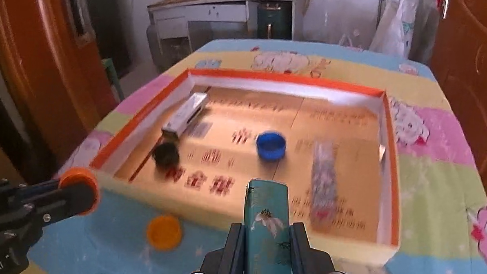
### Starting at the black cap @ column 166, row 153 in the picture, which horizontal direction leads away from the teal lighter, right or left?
Left

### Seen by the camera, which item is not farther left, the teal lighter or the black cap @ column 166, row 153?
The teal lighter

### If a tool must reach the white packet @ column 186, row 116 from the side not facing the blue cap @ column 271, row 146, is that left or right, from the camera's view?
Left

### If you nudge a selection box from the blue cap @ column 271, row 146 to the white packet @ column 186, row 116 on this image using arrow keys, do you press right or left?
Left

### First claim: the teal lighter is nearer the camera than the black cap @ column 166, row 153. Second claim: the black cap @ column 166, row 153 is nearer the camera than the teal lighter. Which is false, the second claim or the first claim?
The second claim

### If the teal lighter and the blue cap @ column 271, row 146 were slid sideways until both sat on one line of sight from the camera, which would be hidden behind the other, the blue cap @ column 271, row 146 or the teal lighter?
The blue cap

